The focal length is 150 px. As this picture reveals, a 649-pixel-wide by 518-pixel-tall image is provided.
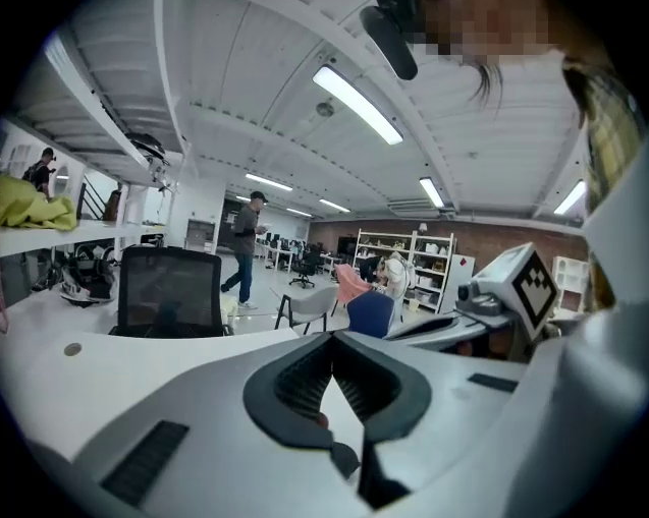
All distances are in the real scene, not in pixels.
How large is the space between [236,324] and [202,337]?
56.44 inches

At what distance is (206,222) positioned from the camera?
430.1 centimetres

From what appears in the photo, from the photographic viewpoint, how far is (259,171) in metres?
3.808

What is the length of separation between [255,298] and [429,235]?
15.042ft

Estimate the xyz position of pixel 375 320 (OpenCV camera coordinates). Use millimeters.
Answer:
(381, 462, 1083)

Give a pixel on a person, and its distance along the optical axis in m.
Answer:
(247, 247), 2.101 m

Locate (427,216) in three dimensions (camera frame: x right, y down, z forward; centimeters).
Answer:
(294.7, -123.0, 383.9)

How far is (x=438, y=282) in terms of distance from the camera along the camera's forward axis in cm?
328.2

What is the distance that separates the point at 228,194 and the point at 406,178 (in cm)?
555.3

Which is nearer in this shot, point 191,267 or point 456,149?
point 191,267

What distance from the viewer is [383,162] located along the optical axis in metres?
2.560

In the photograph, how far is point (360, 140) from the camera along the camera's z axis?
212.8cm

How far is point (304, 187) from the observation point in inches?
179.93

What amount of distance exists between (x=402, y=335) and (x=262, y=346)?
0.445m

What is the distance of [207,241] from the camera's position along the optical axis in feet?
14.431

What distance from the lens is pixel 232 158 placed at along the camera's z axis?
3119mm

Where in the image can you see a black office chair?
(167, 293)

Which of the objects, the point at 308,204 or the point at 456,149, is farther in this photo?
the point at 308,204

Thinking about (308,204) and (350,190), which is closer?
(350,190)
